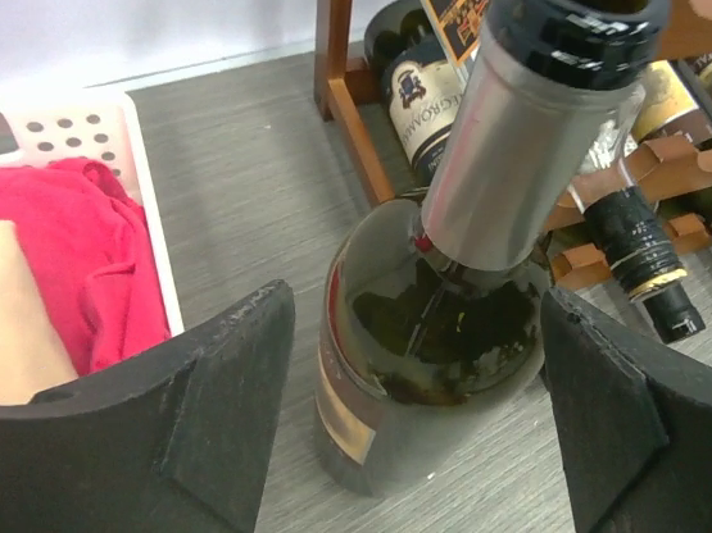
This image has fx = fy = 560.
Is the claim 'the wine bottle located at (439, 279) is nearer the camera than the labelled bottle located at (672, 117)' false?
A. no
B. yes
A. no
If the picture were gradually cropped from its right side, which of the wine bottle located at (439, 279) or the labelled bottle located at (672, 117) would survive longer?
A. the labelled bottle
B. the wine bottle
B. the wine bottle
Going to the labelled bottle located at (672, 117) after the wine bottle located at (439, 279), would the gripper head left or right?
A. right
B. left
A. right
